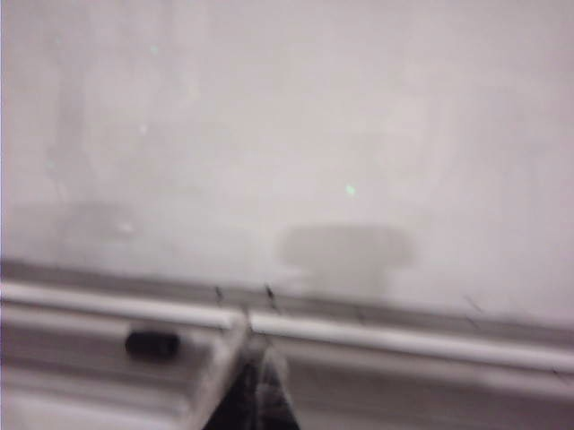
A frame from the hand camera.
(1) Range to the marker at x=153, y=344 (cm)? Round it.
Solution: 29 centimetres
(2) Range to the spot at pixel x=446, y=389 (cm)? Round it.
Solution: 27 centimetres
(3) Range to the spot at pixel x=250, y=59 (cm)? Round it.
Solution: 22 centimetres
(4) Range to the spot at pixel x=72, y=359 (cm)? Round it.
Solution: 28 centimetres
(5) Range to the spot at pixel x=106, y=138 (cm)? Round it.
Solution: 26 centimetres
(6) Range to the spot at pixel x=535, y=62 (cm)? Round it.
Solution: 20 centimetres
(7) So how far away from us is the spot at pixel x=253, y=190 in this picture (cm)? Round it.
Solution: 26 centimetres
